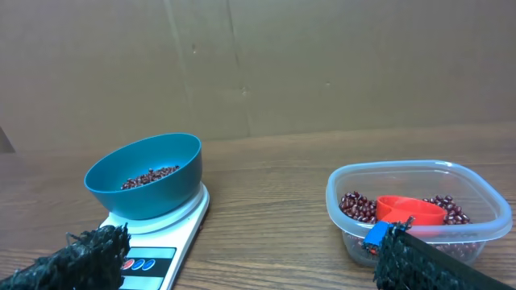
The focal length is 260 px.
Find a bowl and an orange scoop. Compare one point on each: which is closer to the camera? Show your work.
Bowl: pixel (142, 202), depth ≈ 32.8 cm
Orange scoop: pixel (397, 208), depth ≈ 27.5 cm
Depths: 27.5 < 32.8
Answer: orange scoop
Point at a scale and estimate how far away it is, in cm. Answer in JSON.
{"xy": [164, 234], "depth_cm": 34.5}
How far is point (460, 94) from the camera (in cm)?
52.3
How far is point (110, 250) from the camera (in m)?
0.085
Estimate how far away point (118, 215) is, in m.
0.353
